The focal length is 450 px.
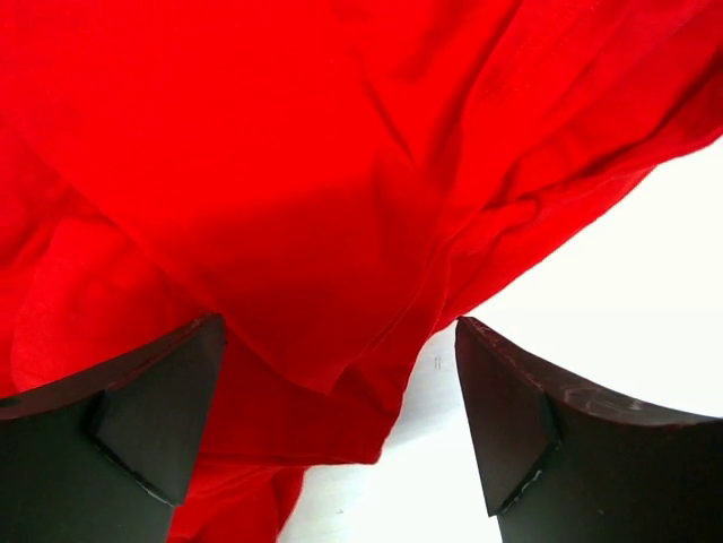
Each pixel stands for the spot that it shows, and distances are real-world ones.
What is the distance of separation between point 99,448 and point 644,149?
225mm

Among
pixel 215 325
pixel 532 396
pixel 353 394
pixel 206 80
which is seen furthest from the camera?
pixel 353 394

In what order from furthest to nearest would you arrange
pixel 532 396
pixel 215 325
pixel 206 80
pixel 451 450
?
pixel 451 450 → pixel 206 80 → pixel 215 325 → pixel 532 396

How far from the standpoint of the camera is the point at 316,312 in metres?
0.18

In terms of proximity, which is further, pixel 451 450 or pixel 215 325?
pixel 451 450

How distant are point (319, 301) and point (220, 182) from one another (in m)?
0.06

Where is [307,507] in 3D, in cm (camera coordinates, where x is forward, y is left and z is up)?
(23.3, 2.4, -12.2)

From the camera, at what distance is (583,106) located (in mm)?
183

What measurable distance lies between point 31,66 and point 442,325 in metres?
0.19

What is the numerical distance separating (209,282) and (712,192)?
237mm

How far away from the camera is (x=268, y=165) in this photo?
176mm

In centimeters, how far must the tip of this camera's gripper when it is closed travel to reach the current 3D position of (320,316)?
3.4

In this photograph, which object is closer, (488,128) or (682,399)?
(488,128)

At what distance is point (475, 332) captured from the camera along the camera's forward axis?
12.4cm

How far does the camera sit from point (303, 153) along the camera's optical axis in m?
0.18

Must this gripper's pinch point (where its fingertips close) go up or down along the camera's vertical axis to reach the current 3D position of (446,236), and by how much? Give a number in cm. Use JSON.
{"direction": "up", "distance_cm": 3.3}

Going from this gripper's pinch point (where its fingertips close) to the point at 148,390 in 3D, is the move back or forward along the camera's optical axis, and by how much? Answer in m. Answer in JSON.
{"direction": "back", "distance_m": 0.052}

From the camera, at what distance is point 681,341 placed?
0.23m

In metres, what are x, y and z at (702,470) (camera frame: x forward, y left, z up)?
(0.047, -0.037, -0.021)

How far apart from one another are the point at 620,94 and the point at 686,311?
119 millimetres

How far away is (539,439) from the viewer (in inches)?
3.15

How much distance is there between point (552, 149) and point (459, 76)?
53 millimetres

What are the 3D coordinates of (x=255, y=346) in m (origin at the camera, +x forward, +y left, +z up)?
(0.182, 0.040, -0.029)

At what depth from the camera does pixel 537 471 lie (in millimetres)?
81

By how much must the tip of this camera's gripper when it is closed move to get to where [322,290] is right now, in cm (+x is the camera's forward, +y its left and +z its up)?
(3.4, 0.7, 1.1)

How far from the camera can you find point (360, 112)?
177mm

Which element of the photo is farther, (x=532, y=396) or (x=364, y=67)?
(x=364, y=67)
